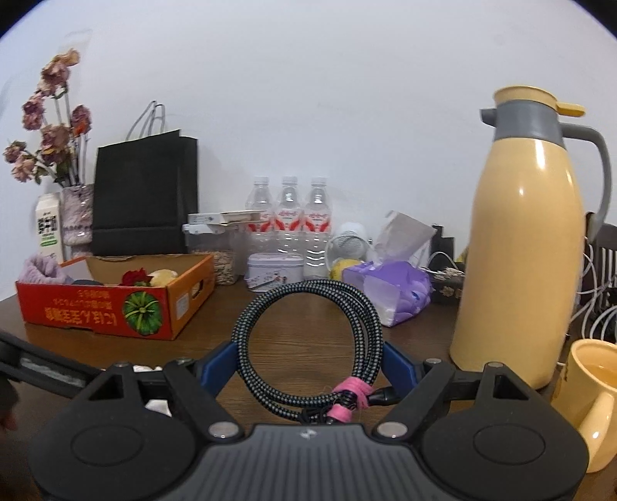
Work out how far the spot at pixel 220,358 is from the camera's viewpoint. [cm] -> 11.5
Please compare the spot at pixel 135,394 and the spot at pixel 187,51 and say which is nearer to the camera. -> spot at pixel 135,394
Checking: how far is the spot at pixel 461,390 from my camera right now, in cm? -> 8.3
Find the distance between the spot at pixel 150,291 and the spot at pixel 187,51. [cm] -> 66.0
Camera distance of the spot at pixel 150,291, in cm? -> 30.1
From the camera, how far is the spot at pixel 420,113, in cm? -> 57.6
Estimate how far from the lens the spot at pixel 331,179 is. [cm] -> 61.9
